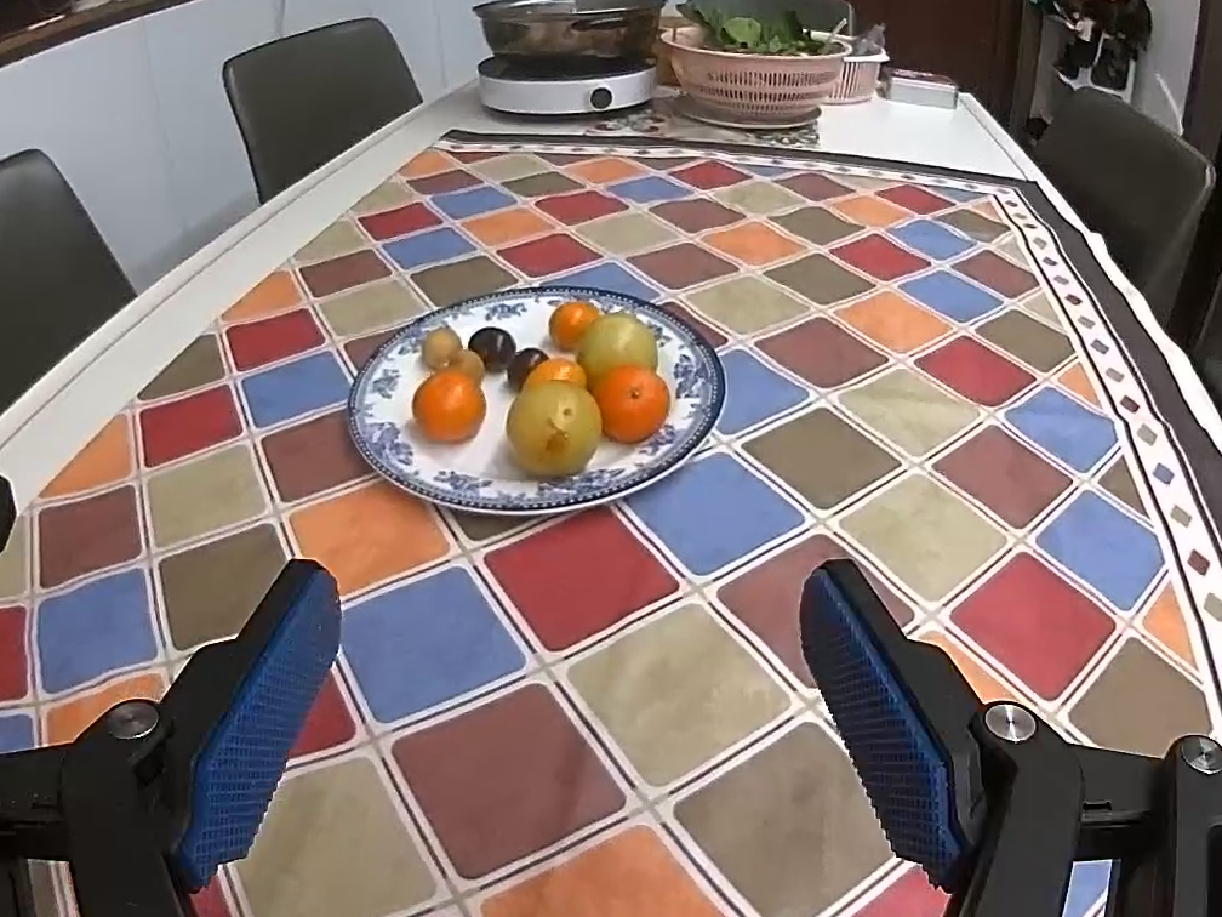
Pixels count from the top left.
Hey, how wide's the yellow round fruit at (x=555, y=417)? Roughly is fine. Spell it out.
Answer: Two inches
The blue-and-white patterned plate at (x=474, y=478) and the small orange fruit at (x=635, y=400): distance? Roughly is fine. Spell it out.
Answer: Four inches
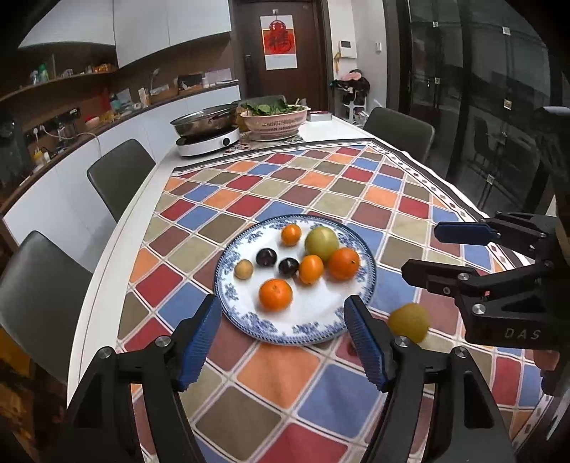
The large orange at (x=276, y=293) and the green-yellow fruit at (x=410, y=322): distance? Roughly is fine. Spell it out.
Answer: Six inches
